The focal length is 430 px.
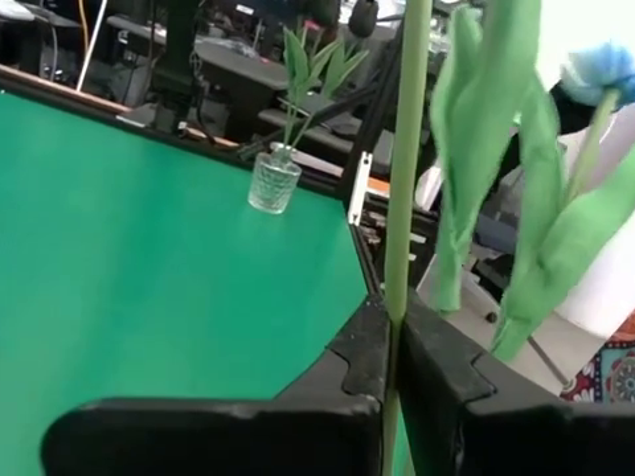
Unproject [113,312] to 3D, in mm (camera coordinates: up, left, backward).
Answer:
(-65, 176, -376)

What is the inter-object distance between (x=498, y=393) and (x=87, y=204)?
1.831 ft

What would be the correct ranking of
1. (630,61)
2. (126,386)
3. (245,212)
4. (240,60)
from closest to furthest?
1. (630,61)
2. (126,386)
3. (245,212)
4. (240,60)

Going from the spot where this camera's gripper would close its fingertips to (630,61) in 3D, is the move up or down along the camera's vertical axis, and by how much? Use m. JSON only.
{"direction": "up", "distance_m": 0.079}

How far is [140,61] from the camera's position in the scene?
3.958 ft

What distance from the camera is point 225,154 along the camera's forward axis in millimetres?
845

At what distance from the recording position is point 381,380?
0.212 ft

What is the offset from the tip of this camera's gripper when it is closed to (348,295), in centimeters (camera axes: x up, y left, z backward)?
(-5.4, -2.5, -44.1)

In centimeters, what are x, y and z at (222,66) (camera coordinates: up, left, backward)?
(45.7, 25.1, -115.9)

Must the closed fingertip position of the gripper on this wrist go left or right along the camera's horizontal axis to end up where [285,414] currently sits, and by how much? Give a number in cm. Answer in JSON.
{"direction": "left", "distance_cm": 1.8}

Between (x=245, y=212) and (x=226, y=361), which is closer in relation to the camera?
(x=226, y=361)

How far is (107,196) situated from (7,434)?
35.7 centimetres

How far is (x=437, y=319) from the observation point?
0.286 feet

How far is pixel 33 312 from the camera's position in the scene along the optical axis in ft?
1.136

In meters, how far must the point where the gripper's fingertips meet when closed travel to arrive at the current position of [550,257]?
0.062

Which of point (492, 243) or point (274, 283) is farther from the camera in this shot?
point (492, 243)

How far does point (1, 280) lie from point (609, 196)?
0.425 metres

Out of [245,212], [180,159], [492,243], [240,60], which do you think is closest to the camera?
[245,212]

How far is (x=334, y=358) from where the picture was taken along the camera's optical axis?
0.231ft

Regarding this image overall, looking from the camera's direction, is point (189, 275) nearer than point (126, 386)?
No

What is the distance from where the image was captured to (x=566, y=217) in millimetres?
128

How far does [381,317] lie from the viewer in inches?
3.52

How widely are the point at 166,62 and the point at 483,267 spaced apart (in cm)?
322.1

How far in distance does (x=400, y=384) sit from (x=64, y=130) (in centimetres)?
77.5

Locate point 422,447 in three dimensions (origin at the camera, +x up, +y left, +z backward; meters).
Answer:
(-0.035, -0.018, -0.071)

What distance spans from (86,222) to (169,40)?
368 mm

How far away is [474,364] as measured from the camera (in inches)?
2.66
